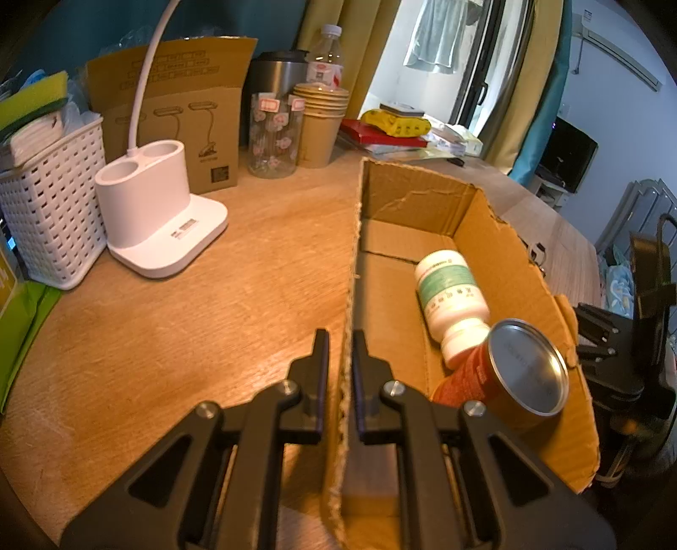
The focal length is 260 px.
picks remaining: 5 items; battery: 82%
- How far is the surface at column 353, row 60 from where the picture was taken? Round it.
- 35 cm
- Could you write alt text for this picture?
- A black gripper over a wooden desk with a white lamp, a basket and a cardboard box holding a bottle and a can.
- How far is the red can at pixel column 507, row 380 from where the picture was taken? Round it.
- 8 cm
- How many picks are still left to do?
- 5 items
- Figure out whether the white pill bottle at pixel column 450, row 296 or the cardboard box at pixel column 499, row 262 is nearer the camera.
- The white pill bottle
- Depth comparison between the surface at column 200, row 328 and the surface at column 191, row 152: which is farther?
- The surface at column 191, row 152
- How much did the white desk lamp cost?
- Can't tell from the photo.
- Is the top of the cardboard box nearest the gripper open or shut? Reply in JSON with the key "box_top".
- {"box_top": "open"}
